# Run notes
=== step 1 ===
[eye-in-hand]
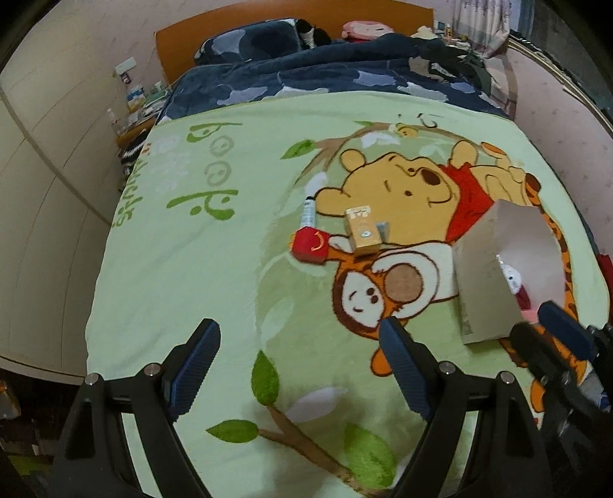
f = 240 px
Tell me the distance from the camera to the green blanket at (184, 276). 438 mm
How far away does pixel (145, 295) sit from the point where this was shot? 424 mm
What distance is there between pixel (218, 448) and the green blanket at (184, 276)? 340 mm
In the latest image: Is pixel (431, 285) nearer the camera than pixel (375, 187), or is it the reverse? Pixel (431, 285)
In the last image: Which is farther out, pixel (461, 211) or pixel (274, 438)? Pixel (461, 211)
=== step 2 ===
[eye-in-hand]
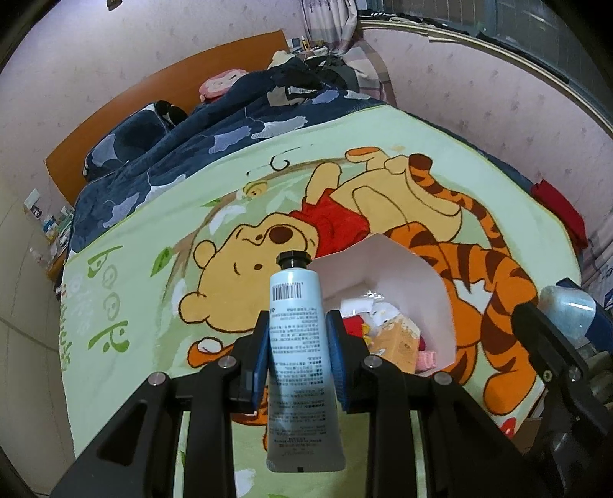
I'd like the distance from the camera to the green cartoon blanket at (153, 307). 496 mm
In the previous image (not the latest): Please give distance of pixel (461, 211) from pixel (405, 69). 1051 mm
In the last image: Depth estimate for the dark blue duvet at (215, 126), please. 1012 mm
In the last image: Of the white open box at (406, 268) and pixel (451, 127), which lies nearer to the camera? The white open box at (406, 268)
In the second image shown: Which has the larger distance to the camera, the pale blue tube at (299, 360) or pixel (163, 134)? Pixel (163, 134)
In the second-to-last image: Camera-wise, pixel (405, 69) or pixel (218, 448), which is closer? Pixel (218, 448)
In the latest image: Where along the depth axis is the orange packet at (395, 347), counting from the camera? 252 mm
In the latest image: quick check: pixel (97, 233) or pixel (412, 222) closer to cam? Pixel (412, 222)
